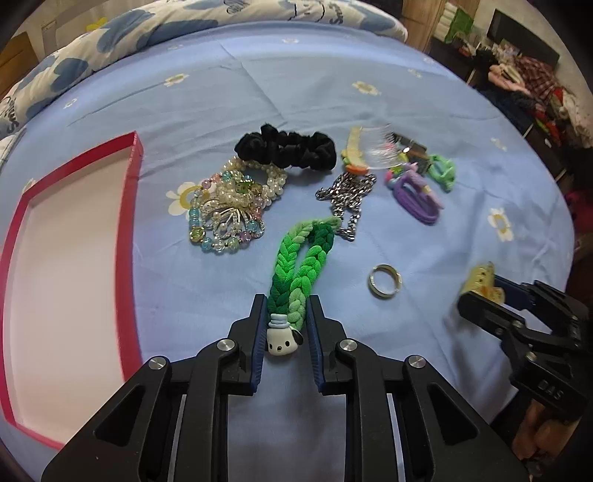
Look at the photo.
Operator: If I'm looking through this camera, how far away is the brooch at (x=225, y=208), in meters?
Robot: about 0.164m
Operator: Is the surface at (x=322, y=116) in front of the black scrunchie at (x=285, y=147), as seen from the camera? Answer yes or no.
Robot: no
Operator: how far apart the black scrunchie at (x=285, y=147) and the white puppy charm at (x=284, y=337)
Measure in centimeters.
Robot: about 13.7cm
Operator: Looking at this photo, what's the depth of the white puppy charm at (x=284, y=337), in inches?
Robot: about 4.4in
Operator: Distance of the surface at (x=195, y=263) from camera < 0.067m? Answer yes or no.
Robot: no
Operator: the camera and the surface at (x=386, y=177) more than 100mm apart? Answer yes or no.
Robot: yes
